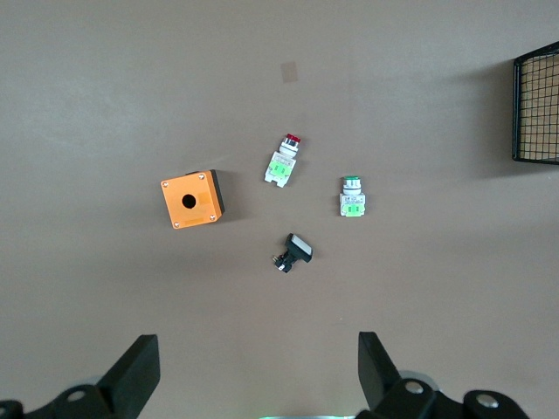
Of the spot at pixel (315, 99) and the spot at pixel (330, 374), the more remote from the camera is the spot at pixel (330, 374).
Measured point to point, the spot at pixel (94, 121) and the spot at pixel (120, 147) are 5.7 centimetres apart.
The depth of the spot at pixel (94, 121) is 55.3 centimetres.
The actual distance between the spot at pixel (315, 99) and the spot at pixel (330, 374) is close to 50.1 centimetres.
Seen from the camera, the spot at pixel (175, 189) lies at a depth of 51.1 centimetres.
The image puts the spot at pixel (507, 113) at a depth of 52.9 centimetres.
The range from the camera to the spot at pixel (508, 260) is 58.3 centimetres.
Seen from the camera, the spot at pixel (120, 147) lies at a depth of 56.1 centimetres.
